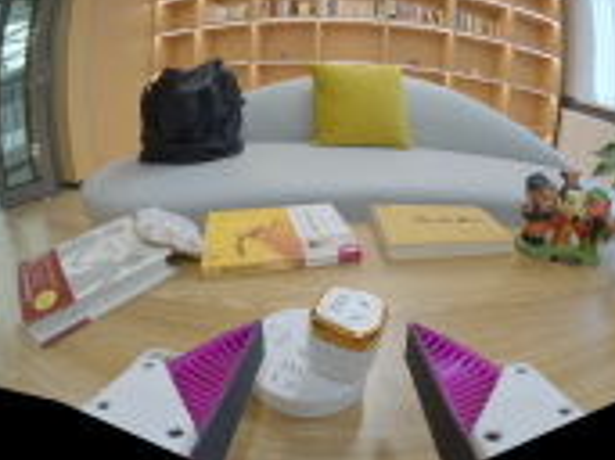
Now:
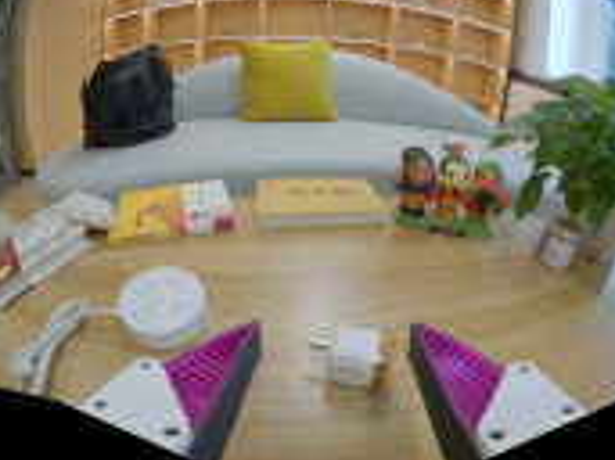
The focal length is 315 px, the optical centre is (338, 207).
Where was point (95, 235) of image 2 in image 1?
[178, 261]
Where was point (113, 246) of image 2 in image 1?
[206, 276]
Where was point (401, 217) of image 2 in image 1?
[523, 246]
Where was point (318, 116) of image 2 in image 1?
[392, 143]
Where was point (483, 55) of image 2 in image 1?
[535, 83]
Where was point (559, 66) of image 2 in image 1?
[606, 91]
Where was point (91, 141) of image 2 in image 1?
[150, 156]
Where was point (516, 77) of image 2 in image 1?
[567, 104]
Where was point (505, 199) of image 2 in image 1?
[614, 225]
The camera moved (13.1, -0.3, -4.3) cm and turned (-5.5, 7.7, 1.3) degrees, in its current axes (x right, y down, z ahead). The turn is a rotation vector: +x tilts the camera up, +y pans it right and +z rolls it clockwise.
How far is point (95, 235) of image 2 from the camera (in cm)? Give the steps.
In image 1: (178, 261)
Lens distortion: too large to triangulate
Estimated depth ≈ 39.6 cm
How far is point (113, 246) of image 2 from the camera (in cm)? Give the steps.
In image 1: (206, 276)
Lens distortion: too large to triangulate
Estimated depth ≈ 38.1 cm
